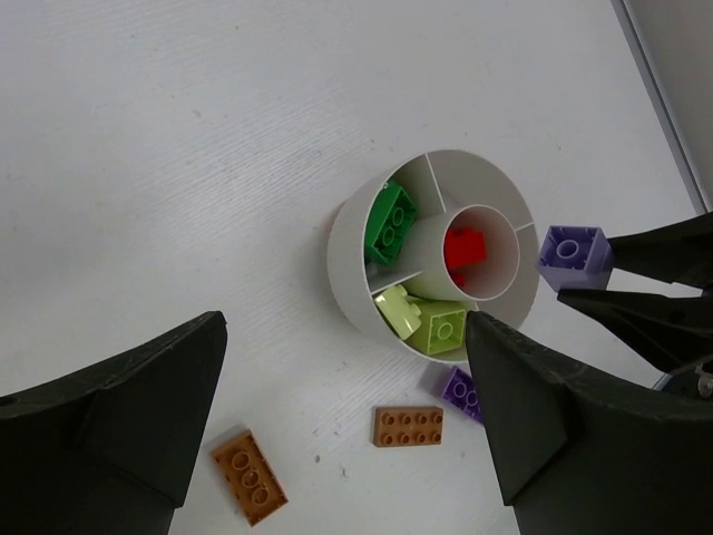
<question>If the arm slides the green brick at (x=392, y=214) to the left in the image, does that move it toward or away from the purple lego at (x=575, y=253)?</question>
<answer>Away from</answer>
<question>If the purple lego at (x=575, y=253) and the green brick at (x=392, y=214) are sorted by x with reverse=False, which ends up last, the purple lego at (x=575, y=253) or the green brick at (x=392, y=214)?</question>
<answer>The purple lego</answer>
